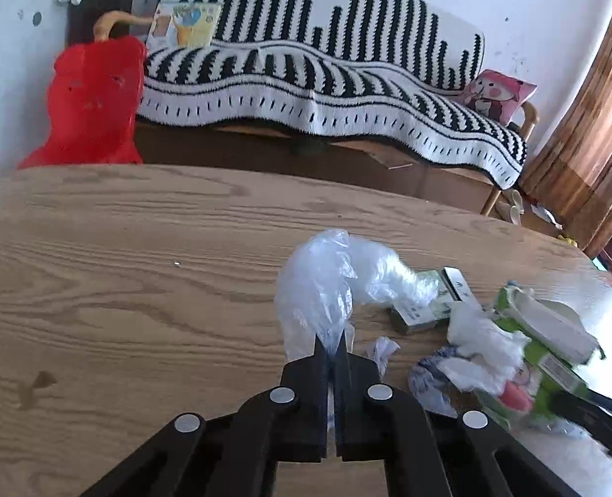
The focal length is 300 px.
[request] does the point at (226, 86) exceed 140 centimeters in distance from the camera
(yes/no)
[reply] No.
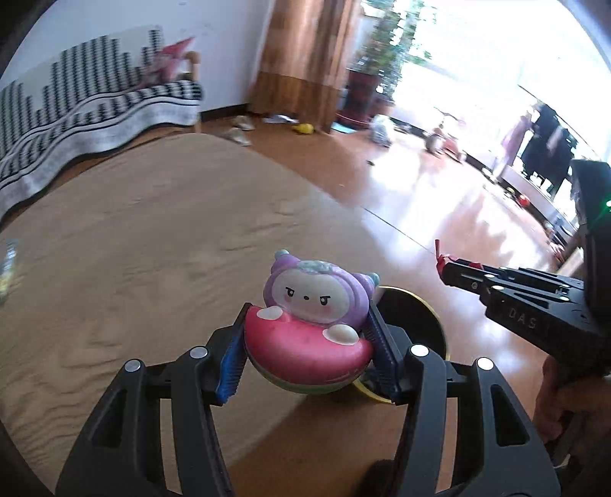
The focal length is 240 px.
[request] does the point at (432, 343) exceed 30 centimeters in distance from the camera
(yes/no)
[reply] Yes.
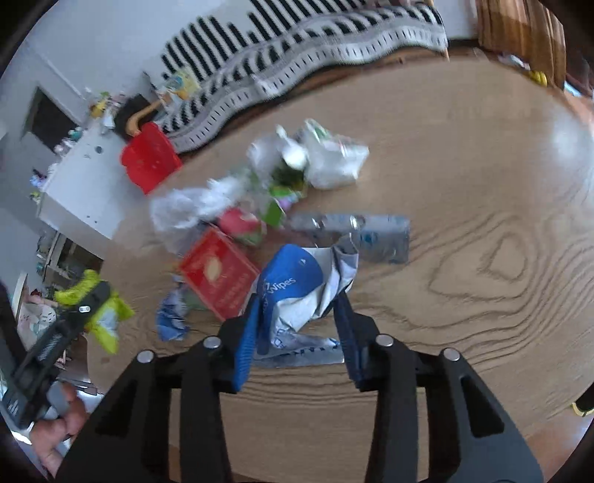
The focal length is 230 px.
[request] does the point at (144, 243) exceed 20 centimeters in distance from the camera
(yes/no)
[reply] Yes.
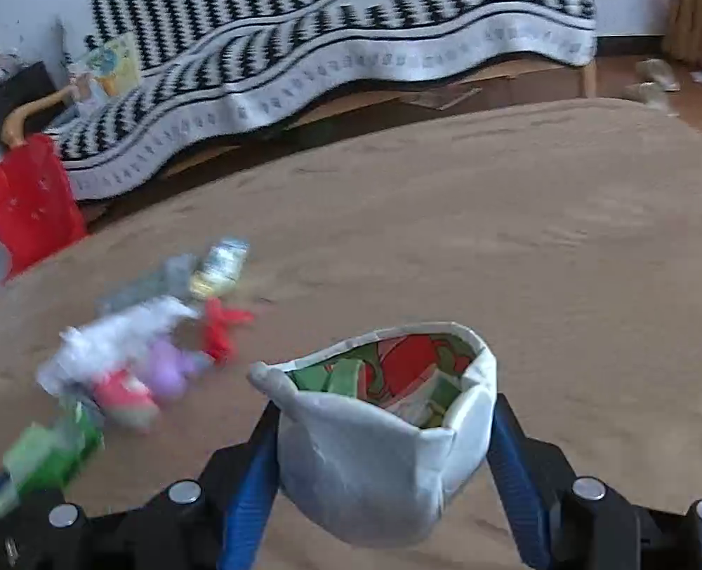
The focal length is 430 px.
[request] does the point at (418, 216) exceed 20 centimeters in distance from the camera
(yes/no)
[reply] Yes.
